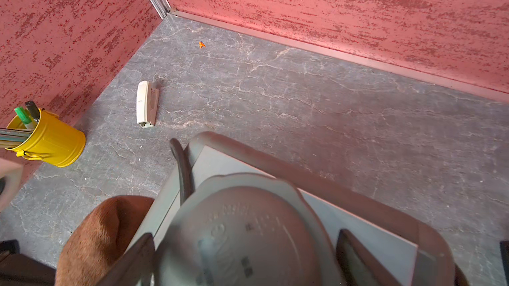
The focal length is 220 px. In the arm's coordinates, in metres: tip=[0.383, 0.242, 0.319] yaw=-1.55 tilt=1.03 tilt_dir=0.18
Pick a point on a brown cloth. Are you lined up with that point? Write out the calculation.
Brown cloth: pixel (97, 243)
Going straight down, the gripper lands at: (242, 247)
Gap right in the image ~ -0.113 m
Gap up in the image ~ 0.005 m
Image right, in the arm's axes = (cos(yaw), sin(yaw)) = (cos(-1.55), sin(-1.55)) = (0.021, -1.000)
Image up, in the arm's axes = (-sin(yaw), cos(yaw)) = (1.000, 0.021)
Move = gap right * image right + gap up * image up = -0.113 * (0.021, -1.000) + 0.005 * (1.000, 0.021) = (0.003, 0.113) m
Target = tip + move = (0.383, 0.242) + (0.003, 0.113) = (0.386, 0.355) m
Length of the move = sqrt(0.003**2 + 0.113**2) = 0.113 m
Lined up (within 0.02 m)? 0.113 >= 0.02, so no
